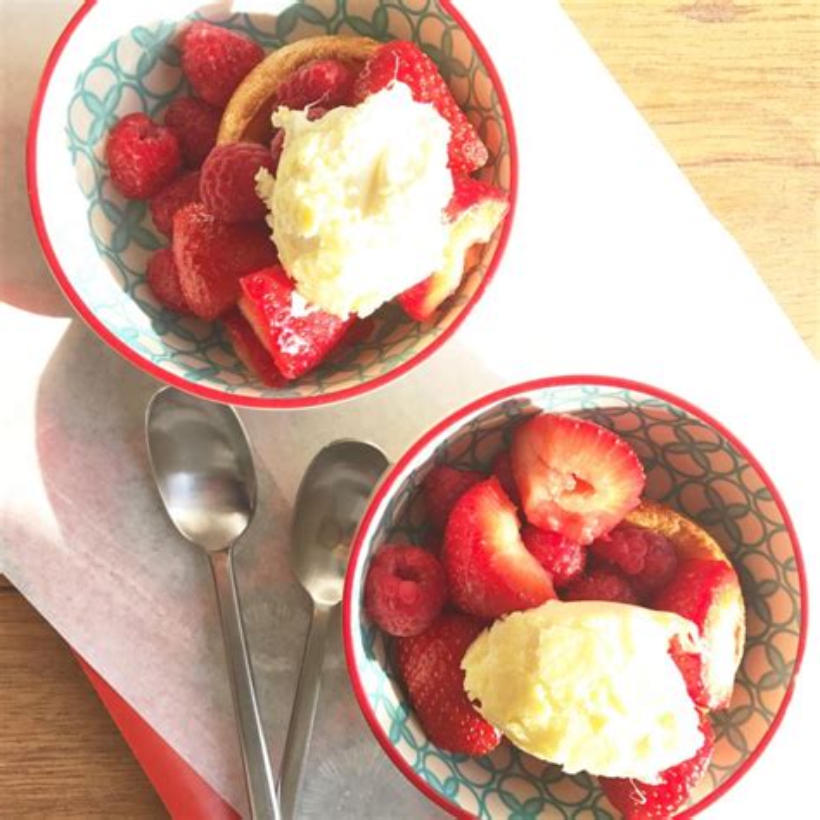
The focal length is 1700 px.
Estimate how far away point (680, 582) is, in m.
0.447
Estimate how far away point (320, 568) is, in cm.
48.4
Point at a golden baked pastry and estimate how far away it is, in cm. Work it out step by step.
Location: (272, 75)
Endpoints: (217, 137), (365, 37)
Apparent size = √((365 − 217)² + (137 − 37)²) = 179 px
Physical size ≈ 4.9 cm
Distance from the camera = focal length × physical size / apparent size = 1700 × 4.9 / 179 = 46.5 cm
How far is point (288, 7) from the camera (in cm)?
47.8
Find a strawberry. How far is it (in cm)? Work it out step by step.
Location: (713, 625)
Endpoints: (701, 559), (717, 708)
Apparent size = √((717 − 701)² + (708 − 559)²) = 150 px
Physical size ≈ 3.9 cm
Distance from the camera = focal length × physical size / apparent size = 1700 × 3.9 / 150 = 44.2 cm
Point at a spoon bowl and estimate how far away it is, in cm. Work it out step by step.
Location: (331, 514)
Endpoints: (310, 595), (352, 442)
Apparent size = √((352 − 310)² + (595 − 442)²) = 159 px
Physical size ≈ 4.5 cm
Distance from the camera = focal length × physical size / apparent size = 1700 × 4.5 / 159 = 48.1 cm
